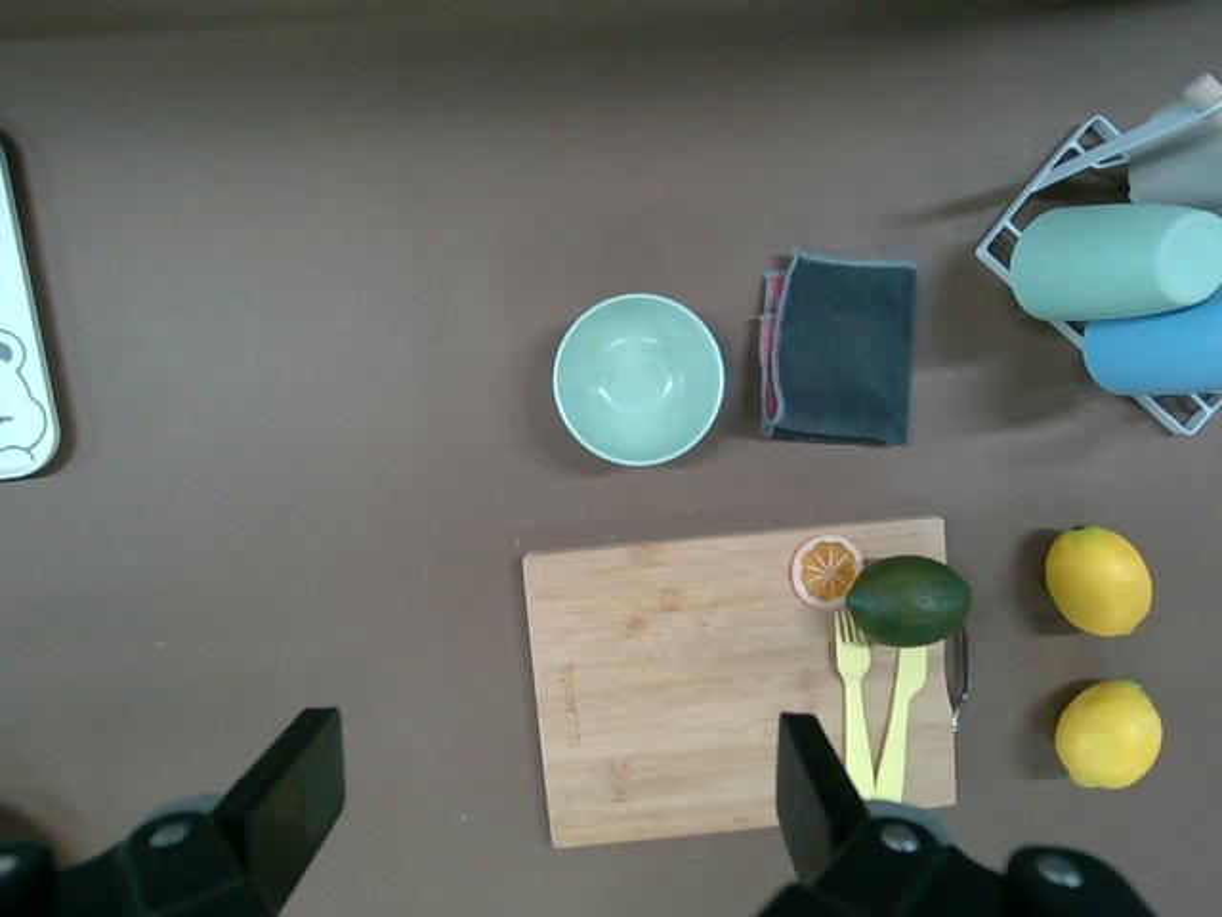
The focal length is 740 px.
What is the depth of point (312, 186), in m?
0.555
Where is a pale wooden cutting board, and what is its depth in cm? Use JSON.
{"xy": [737, 681], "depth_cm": 58.0}
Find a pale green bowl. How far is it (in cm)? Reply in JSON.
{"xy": [640, 377], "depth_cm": 55.8}
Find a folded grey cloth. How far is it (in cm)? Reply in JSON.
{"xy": [842, 348], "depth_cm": 55.8}
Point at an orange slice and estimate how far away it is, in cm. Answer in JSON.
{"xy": [827, 568], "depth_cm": 57.2}
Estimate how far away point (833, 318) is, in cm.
55.8
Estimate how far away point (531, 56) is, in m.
0.552
